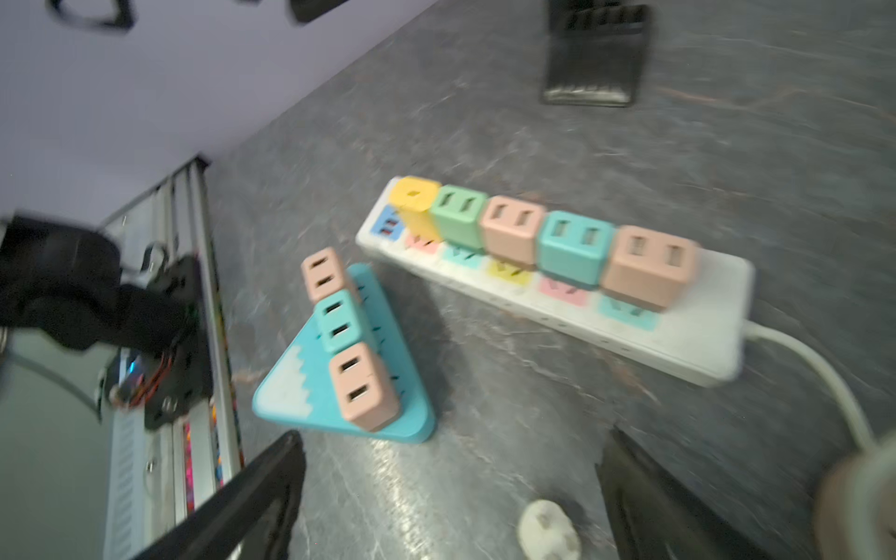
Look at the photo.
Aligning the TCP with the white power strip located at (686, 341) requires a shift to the right.
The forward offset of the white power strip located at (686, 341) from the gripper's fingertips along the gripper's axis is 0.093m.
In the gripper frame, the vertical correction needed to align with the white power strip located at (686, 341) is 0.032m down.
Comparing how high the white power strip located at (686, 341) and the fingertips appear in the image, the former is higher.
